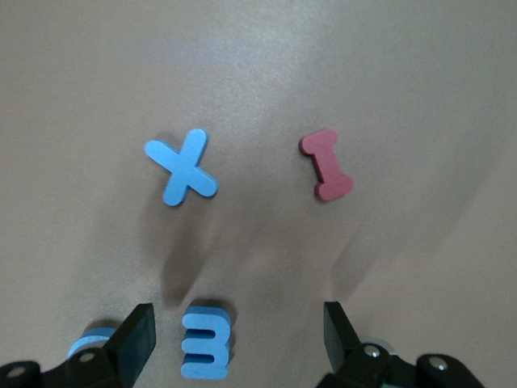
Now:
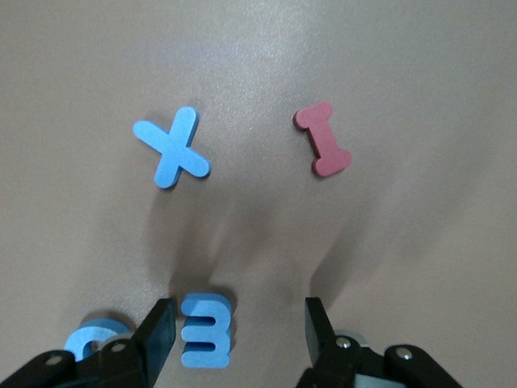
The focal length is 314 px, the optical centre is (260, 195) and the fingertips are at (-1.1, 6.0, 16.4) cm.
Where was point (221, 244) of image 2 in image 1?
[224, 260]
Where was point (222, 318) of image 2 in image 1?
[222, 331]
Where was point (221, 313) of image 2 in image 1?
[221, 327]
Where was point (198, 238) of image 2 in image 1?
[202, 253]
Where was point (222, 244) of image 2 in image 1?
[225, 260]
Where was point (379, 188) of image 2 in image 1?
[380, 210]
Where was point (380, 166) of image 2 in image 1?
[381, 190]
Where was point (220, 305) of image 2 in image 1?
[220, 319]
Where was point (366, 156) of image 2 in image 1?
[367, 181]
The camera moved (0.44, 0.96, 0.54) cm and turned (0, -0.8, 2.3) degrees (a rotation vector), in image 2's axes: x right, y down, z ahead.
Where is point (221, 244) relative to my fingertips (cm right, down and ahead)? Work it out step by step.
Match in image 1: (224, 260)
Lens distortion: small
Without the rotation = (224, 260) rotated by (0, 0.8, -2.3) degrees = (231, 261)
Parallax in y = 261 - 244 = 17 px
Pixels from centre = 261 - 195 = 66 px
Depth = (focal length · move down - pixels from centre · move ahead) / parallax = (314 · 0.96 - 66 · 0.54) / 17 = (301.44 - 35.64) / 17 = 265.8 / 17 = 15.6 cm
Right of the camera = (x - centre x) · depth / focal length = (221 - 260) · 15.6 / 314 = -1.9 cm
Down from the camera = (y - centre y) · depth / focal length = (244 - 195) · 15.6 / 314 = 2.4 cm
Offset = (right, down, depth) - fingertips = (-1.9, 2.4, 15.6) - (-1.1, 6.0, 16.4) = (-0.8, -3.6, -0.8) cm
Between the fingers? no
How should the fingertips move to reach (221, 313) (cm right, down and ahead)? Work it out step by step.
Match in image 1: (221, 327)
Lens distortion: small
Without the rotation = (221, 327) rotated by (0, 0.8, -2.3) degrees = (231, 328)
Parallax in y = 328 - 313 = 15 px
Pixels from centre = 328 - 195 = 133 px
Depth = (focal length · move down - pixels from centre · move ahead) / parallax = (314 · 0.96 - 133 · 0.54) / 15 = (301.44 - 71.82) / 15 = 229.62 / 15 = 15.3 cm
Right of the camera = (x - centre x) · depth / focal length = (221 - 260) · 15.3 / 314 = -1.9 cm
Down from the camera = (y - centre y) · depth / focal length = (313 - 195) · 15.3 / 314 = 5.7 cm
Offset = (right, down, depth) - fingertips = (-1.9, 5.7, 15.3) - (-1.1, 6.0, 16.4) = (-0.8, -0.3, -1.1) cm
Between the fingers? yes
